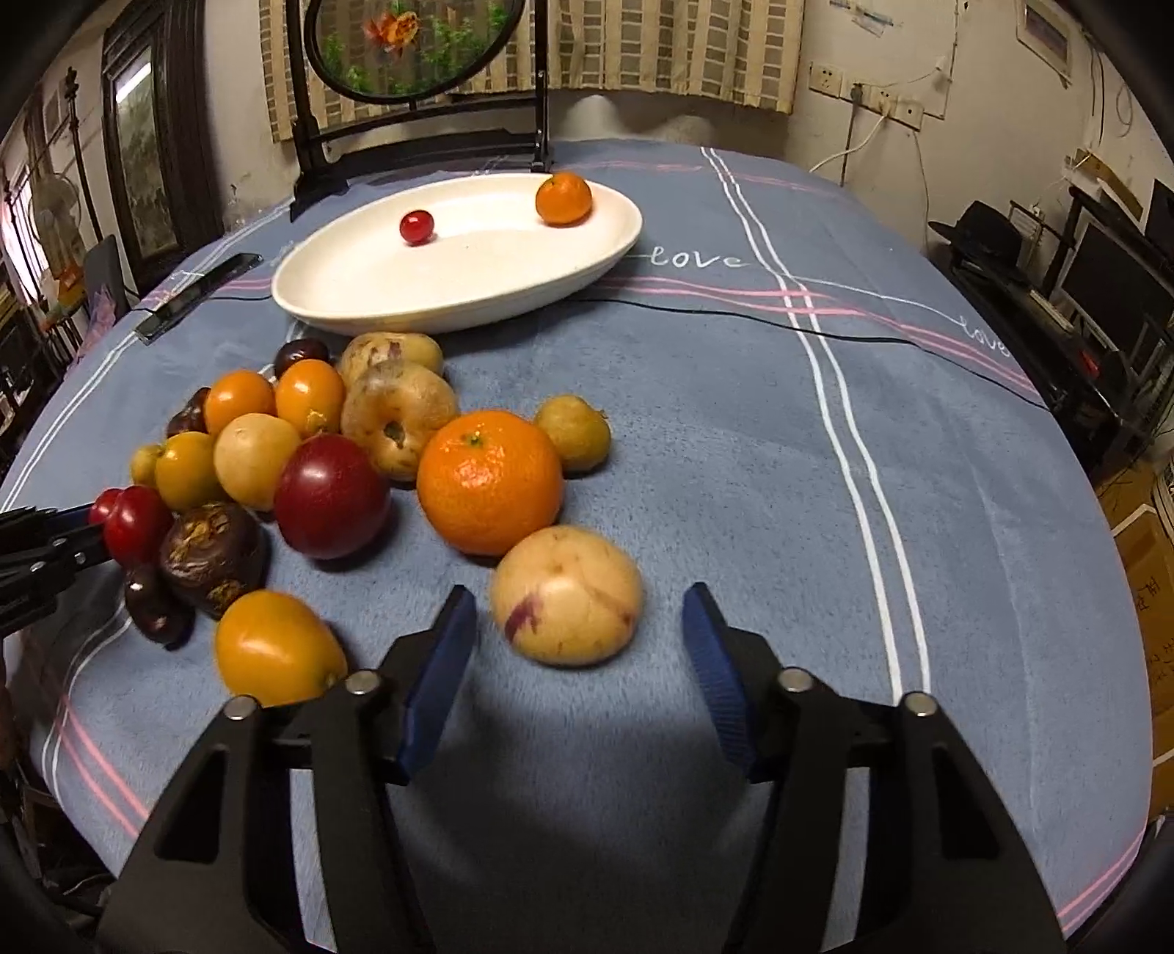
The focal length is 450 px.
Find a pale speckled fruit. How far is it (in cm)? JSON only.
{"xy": [564, 594], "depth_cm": 10.6}
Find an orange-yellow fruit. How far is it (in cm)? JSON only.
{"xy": [491, 472], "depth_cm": 12.3}
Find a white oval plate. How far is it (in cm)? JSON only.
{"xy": [491, 263], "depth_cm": 27.3}
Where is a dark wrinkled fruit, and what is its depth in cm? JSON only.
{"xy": [213, 558], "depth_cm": 11.4}
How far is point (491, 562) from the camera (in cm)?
14.1
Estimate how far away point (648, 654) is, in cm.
12.2
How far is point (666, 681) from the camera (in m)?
0.117
